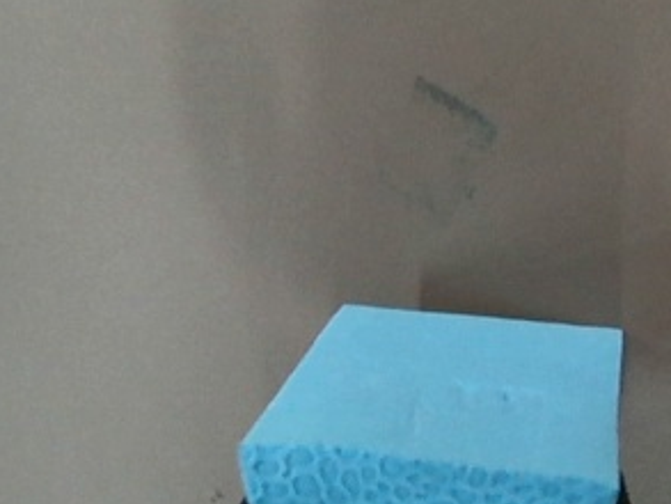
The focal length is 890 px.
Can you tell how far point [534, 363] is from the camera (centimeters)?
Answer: approx. 15.9 centimeters
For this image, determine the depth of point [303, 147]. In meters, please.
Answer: approx. 0.198 meters
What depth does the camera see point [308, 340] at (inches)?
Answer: approx. 8.3 inches
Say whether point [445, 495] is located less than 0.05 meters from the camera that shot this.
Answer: no
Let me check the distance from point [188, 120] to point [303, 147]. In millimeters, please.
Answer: approx. 30 millimeters
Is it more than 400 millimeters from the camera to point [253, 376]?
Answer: no
